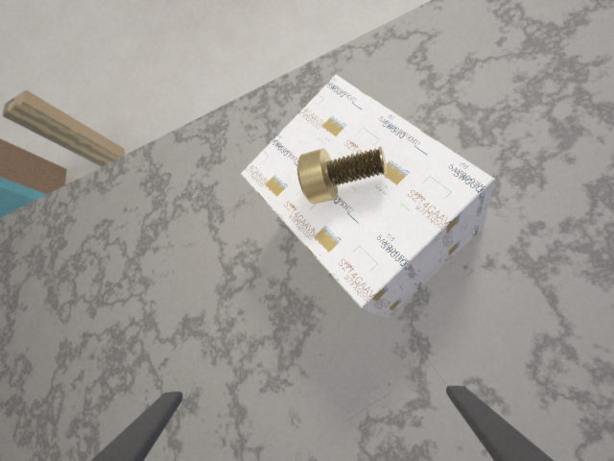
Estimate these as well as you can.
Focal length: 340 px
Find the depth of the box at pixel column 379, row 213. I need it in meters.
0.194
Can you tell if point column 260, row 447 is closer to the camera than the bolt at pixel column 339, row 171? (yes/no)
No.
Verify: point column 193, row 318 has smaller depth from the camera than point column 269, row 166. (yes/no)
No.
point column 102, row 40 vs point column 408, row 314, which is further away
point column 102, row 40
